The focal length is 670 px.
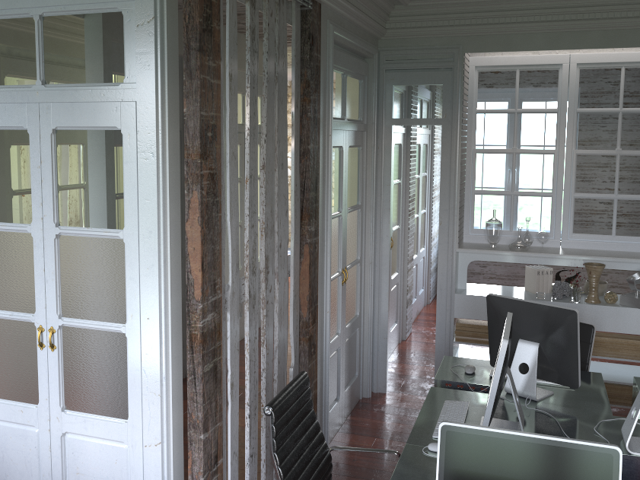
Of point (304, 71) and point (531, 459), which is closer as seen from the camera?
point (531, 459)

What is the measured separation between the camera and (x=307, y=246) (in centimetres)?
378

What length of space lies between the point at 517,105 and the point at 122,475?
12.5 feet

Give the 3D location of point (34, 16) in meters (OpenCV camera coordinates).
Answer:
(-1.28, -1.00, 2.95)

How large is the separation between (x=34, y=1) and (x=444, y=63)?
118 inches

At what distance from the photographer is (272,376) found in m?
3.47

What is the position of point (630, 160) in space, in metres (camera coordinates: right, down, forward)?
(2.29, -0.59, 5.01)

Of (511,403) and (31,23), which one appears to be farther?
(511,403)

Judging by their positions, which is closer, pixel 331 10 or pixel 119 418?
pixel 119 418

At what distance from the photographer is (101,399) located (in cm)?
314

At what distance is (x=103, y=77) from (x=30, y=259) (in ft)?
3.08

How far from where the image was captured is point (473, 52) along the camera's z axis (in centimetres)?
490

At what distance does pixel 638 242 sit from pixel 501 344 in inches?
111

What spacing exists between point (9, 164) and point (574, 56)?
397 cm

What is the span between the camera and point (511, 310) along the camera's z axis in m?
3.51

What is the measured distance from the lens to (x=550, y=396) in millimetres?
3485

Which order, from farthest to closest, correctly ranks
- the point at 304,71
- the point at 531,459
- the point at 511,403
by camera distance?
1. the point at 304,71
2. the point at 511,403
3. the point at 531,459

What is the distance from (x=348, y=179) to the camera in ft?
15.5

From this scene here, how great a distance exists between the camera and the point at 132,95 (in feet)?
9.32

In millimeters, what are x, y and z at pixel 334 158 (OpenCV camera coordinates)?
(94, -530, 4365)

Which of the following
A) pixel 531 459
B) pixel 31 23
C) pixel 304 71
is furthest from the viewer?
pixel 304 71

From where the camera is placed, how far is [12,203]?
3147mm

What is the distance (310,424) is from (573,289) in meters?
2.80
